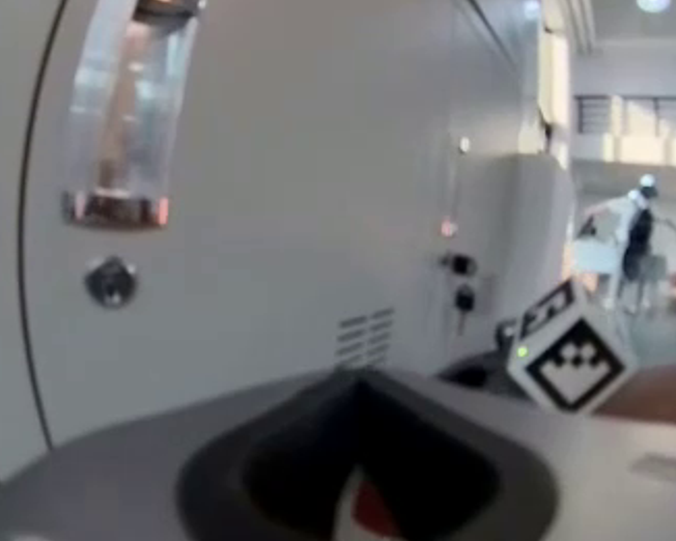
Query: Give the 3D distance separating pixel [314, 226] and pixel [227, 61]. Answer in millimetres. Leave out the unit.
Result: 103
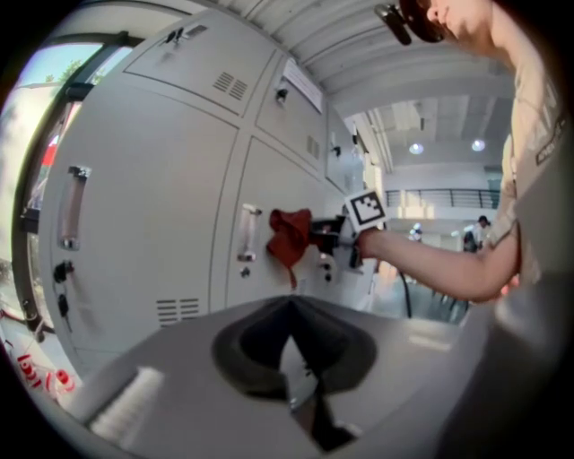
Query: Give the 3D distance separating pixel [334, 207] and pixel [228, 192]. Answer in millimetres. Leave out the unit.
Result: 413
